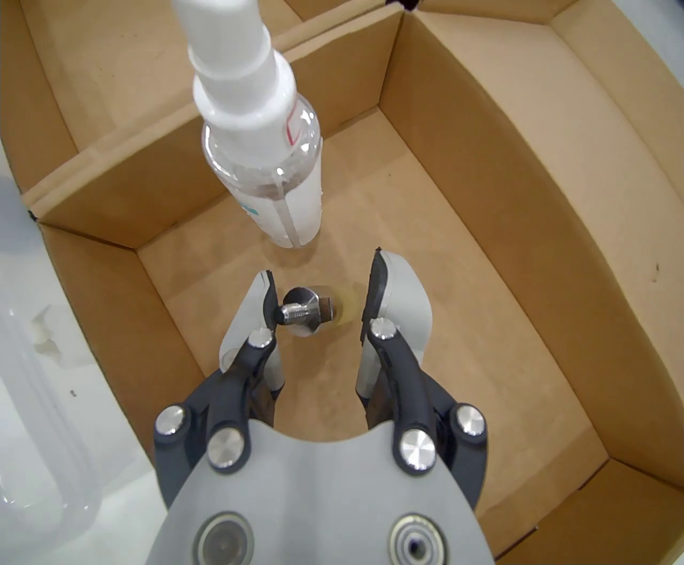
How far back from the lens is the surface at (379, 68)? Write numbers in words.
One hundred fifty millimetres.
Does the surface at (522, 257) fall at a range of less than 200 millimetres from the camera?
Yes.
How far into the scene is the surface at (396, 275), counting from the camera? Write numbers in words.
One hundred six millimetres.
